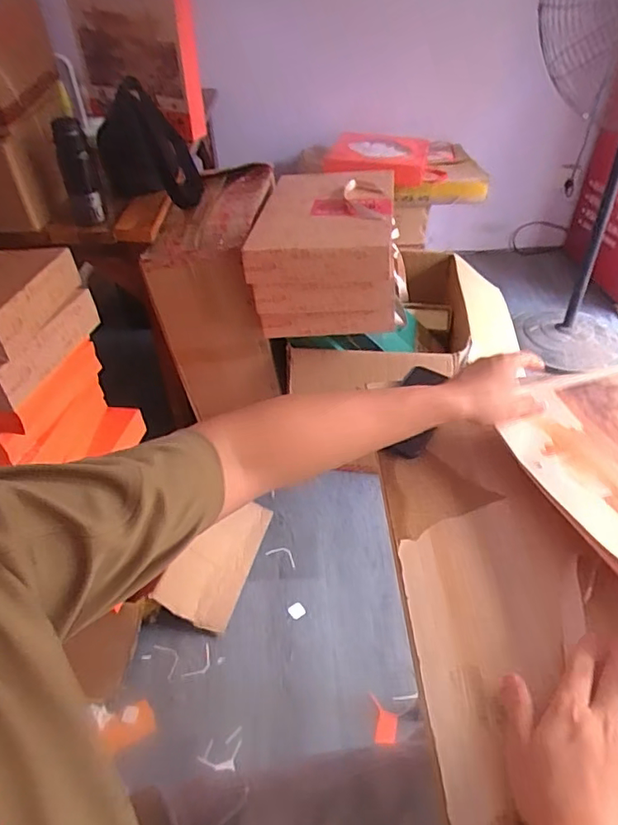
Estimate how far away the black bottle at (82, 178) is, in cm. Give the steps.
Edges: (64, 116), (94, 227)
Real size ≈ 23.5 cm
Apparent size = √((94 - 64)² + (227 - 116)²) = 115 px
Focal length ≈ 550 px
Depth = focal length · real size / apparent size = 550 · 23.5 / 115 = 112.4 cm
